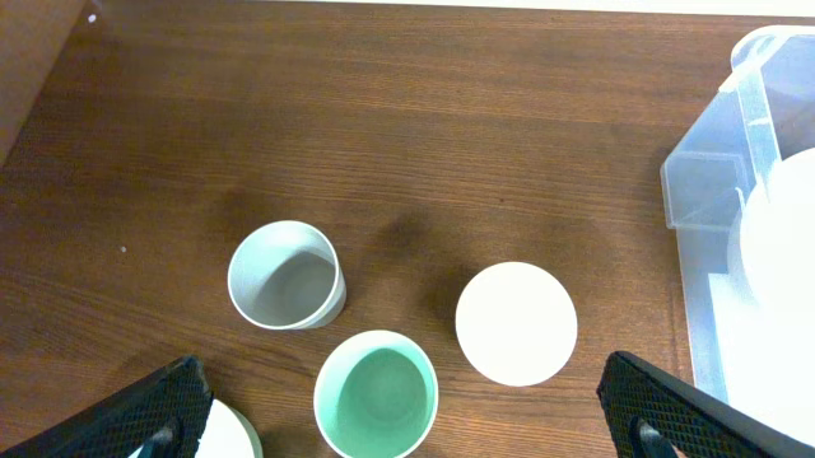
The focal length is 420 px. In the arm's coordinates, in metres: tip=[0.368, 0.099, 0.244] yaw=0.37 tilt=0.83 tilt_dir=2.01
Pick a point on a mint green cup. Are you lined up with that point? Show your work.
Mint green cup: pixel (377, 383)
Spot straight below the gripper: (427, 387)
Error right in the picture: about -0.043 m
Error up in the picture: about 0.004 m
Picture right, in the arm's axes = (cos(yaw), sin(yaw)) = (cos(0.37), sin(0.37)) = (0.932, 0.362)
Picture up, in the arm's axes = (-sin(yaw), cos(yaw)) = (-0.362, 0.932)
Move = error right * picture right + error up * picture up = -0.043 * (0.932, 0.362) + 0.004 * (-0.362, 0.932) = (-0.042, -0.012) m
Goal = tip + move = (0.368, 0.099) + (-0.042, -0.012) = (0.326, 0.087) m
Length of the move = sqrt((-0.042)^2 + (-0.012)^2) = 0.044 m
Lined up (within 0.02 m)? 0.044 >= 0.02, so no
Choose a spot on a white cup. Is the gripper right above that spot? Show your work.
White cup: pixel (284, 277)
Spot straight below the gripper: (427, 387)
Error right in the picture: about -0.125 m
Error up in the picture: about 0.089 m
Picture right, in the arm's axes = (cos(yaw), sin(yaw)) = (cos(0.37), sin(0.37)) = (0.932, 0.362)
Picture up, in the arm's axes = (-sin(yaw), cos(yaw)) = (-0.362, 0.932)
Move = error right * picture right + error up * picture up = -0.125 * (0.932, 0.362) + 0.089 * (-0.362, 0.932) = (-0.149, 0.038) m
Goal = tip + move = (0.368, 0.099) + (-0.149, 0.038) = (0.219, 0.137) m
Length of the move = sqrt((-0.149)^2 + 0.038^2) = 0.154 m
Lined up (within 0.02 m)? 0.154 >= 0.02, so no
